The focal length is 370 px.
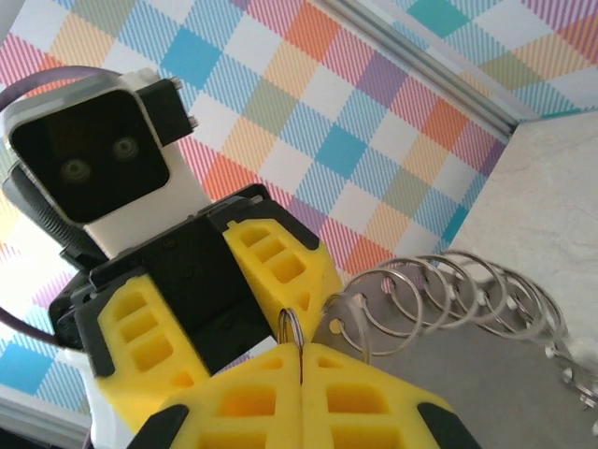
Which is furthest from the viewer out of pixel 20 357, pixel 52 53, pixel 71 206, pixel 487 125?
pixel 487 125

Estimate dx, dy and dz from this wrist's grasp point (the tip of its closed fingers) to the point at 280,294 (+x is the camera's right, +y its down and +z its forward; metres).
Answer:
(-0.006, -0.014, 0.020)

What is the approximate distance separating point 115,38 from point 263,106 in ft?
0.978

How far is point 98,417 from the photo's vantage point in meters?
0.339

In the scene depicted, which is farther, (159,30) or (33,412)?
(33,412)

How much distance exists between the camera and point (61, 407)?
74.6 cm

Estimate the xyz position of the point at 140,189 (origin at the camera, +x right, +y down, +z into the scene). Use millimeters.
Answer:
(-62, -15, 148)

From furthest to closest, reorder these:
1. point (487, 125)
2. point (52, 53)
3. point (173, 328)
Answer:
point (487, 125), point (52, 53), point (173, 328)

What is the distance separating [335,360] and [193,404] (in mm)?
31

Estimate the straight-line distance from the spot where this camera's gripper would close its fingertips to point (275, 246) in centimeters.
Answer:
5.1

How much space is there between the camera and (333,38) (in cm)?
74.4

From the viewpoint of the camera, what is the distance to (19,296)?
0.705 meters

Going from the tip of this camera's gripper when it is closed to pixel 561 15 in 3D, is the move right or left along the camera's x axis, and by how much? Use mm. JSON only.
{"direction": "right", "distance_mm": 370}

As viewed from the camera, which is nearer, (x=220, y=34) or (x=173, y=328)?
(x=173, y=328)

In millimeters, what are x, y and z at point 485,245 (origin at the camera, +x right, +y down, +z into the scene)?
(357, 37, 683)

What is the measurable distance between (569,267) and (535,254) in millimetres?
63

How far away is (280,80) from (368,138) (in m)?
0.219

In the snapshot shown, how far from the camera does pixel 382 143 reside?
0.790 m

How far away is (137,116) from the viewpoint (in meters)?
0.135

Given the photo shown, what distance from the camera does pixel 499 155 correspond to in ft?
2.784

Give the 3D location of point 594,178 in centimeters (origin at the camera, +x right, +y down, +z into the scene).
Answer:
(45.3, -7.2, 54.9)

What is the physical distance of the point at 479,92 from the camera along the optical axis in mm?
780

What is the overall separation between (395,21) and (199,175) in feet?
1.603

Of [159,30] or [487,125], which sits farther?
[487,125]

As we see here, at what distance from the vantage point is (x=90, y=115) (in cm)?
12.6

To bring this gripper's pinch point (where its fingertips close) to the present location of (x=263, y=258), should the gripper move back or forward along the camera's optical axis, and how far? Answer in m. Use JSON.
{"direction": "forward", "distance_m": 0.040}

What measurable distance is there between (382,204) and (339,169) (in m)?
0.125
